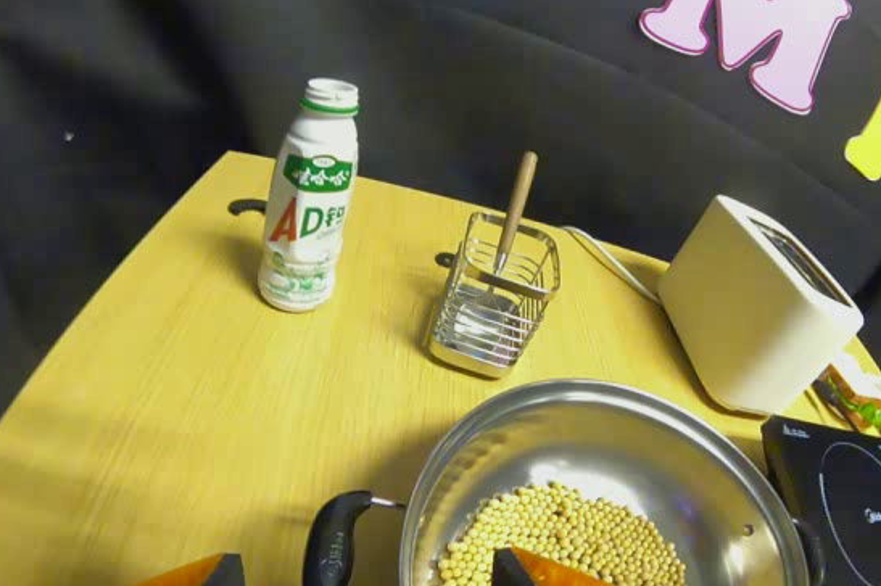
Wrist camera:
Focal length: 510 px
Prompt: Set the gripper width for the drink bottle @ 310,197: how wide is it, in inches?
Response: Close to 2.3 inches.

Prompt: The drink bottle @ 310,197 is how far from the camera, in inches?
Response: About 13.7 inches from the camera.

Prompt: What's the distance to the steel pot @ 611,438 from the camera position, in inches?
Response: Around 12.2 inches.

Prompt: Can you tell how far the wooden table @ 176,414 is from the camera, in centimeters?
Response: 30.5 centimeters or so.

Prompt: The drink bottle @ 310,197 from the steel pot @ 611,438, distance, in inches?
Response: Straight line: 11.0 inches.

